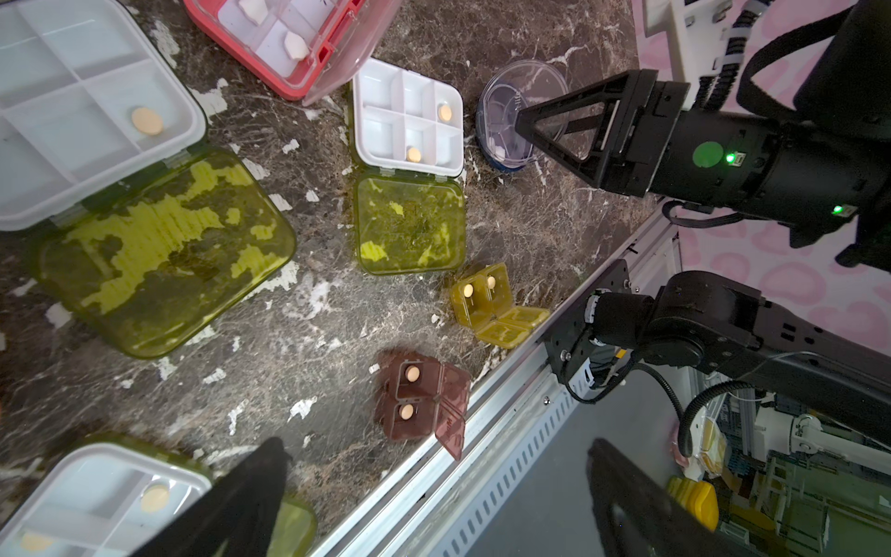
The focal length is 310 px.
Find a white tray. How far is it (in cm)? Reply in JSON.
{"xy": [397, 99], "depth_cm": 22.2}
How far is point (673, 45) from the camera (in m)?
0.20
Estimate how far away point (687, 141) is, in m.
0.20
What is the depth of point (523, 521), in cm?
35.1
